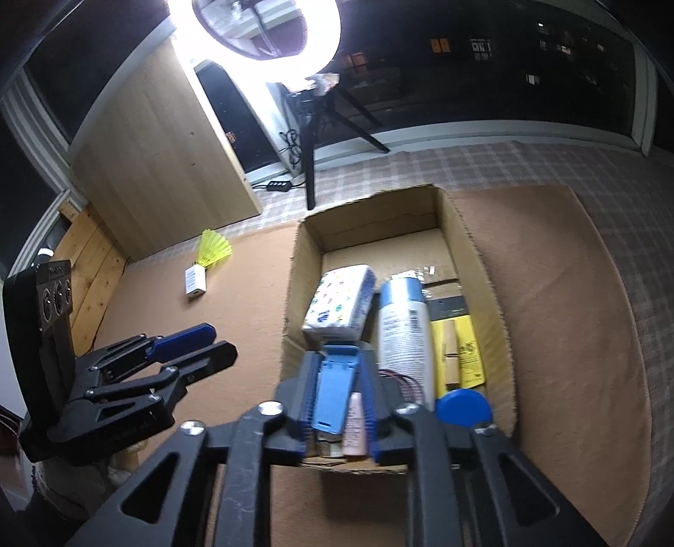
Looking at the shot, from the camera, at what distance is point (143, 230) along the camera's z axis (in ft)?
1.789

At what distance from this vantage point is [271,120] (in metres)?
0.400

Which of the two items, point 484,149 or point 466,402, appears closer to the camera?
point 466,402

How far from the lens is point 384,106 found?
40.4cm

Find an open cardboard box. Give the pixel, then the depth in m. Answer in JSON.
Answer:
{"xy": [475, 258], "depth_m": 0.199}

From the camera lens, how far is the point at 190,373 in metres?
0.134

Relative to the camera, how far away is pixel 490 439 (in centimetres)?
6.1

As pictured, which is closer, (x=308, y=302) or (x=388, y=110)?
(x=308, y=302)

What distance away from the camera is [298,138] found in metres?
0.419

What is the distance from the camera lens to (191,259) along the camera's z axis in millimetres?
486

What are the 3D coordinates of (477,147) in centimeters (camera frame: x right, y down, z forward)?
(25.2, -26.3, 37.2)

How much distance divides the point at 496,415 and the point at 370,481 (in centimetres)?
12.2

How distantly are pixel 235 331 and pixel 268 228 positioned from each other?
0.627 feet

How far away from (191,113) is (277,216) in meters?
0.260

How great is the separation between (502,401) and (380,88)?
512 millimetres

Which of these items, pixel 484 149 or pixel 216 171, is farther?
pixel 216 171

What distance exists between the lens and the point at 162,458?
0.159 feet

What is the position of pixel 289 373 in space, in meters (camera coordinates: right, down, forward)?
(-0.042, 0.068, 0.212)

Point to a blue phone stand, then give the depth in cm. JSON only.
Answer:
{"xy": [335, 385], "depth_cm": 22.2}
